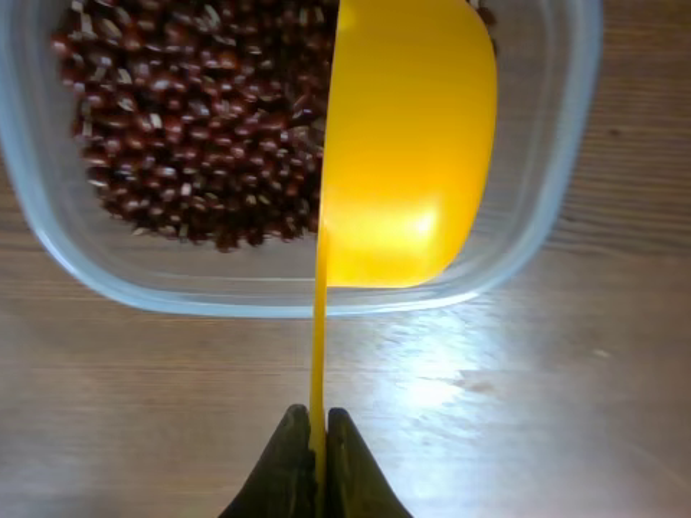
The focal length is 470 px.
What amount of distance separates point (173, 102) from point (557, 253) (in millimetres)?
193

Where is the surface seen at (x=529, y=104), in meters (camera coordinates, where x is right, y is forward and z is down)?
(0.055, 0.144, -0.047)

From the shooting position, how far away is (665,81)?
8.04 inches

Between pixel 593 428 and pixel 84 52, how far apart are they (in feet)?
1.103

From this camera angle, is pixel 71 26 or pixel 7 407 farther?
pixel 7 407

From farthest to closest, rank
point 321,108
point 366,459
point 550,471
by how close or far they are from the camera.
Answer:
point 550,471
point 321,108
point 366,459

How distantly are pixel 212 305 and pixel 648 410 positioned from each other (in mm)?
289

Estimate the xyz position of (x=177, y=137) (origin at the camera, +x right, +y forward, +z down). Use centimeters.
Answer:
(-5.5, 15.0, -4.0)

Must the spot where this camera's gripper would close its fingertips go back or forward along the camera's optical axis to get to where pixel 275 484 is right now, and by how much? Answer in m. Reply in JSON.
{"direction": "back", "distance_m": 0.032}

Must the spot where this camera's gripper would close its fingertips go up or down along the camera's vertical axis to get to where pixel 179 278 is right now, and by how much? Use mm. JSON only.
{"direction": "up", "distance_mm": 28}

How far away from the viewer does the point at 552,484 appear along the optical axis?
32.8 centimetres

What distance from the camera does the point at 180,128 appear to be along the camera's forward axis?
5.84 inches

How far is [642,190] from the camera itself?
0.228 m

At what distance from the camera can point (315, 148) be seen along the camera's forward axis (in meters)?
0.161

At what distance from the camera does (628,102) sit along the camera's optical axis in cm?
20.7

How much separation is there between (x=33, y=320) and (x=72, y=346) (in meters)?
0.023

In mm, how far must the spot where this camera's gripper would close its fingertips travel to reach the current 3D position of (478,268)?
85

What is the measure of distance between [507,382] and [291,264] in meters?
0.149

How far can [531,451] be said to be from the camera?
310mm

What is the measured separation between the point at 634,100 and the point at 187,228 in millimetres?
195

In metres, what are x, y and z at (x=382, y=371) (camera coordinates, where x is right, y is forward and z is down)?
(0.021, 0.268, 0.065)

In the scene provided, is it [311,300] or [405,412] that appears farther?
[405,412]

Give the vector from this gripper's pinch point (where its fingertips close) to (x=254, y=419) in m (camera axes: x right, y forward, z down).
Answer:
(-0.050, 0.182, 0.061)

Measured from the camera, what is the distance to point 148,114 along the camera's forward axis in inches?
5.67

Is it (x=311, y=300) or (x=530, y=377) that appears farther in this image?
(x=530, y=377)

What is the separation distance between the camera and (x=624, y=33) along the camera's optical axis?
193 millimetres

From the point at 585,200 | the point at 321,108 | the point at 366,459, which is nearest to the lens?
the point at 366,459
